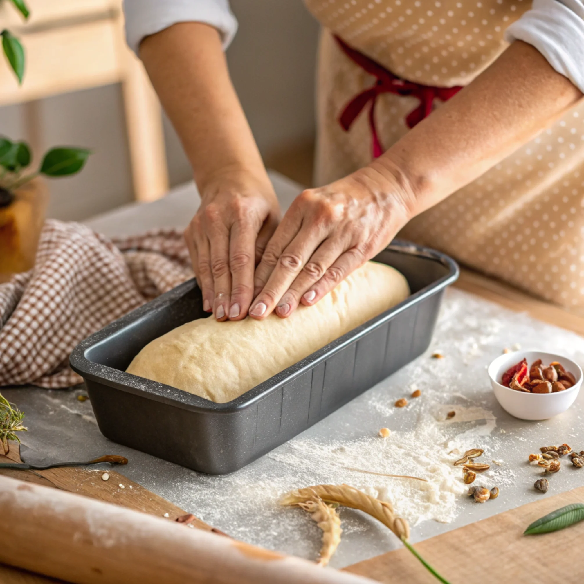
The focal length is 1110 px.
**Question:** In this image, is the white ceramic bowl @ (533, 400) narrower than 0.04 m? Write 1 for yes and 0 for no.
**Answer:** 0

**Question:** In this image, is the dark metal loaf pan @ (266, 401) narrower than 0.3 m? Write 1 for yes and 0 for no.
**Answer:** 1

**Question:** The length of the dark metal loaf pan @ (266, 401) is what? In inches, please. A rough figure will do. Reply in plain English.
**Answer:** The estimated length of the dark metal loaf pan @ (266, 401) is 12 in.

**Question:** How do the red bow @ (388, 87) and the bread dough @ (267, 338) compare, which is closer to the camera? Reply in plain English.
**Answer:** In the comparison between the red bow @ (388, 87) and the bread dough @ (267, 338), the closer to the camera is the bread dough.

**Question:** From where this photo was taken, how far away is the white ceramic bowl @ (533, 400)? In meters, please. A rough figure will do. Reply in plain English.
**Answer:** Relative to the camera, the white ceramic bowl @ (533, 400) sits at a depth of 0.98 m.

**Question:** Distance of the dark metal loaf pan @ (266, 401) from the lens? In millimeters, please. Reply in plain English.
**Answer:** The range from the camera to the dark metal loaf pan @ (266, 401) is 912 mm.

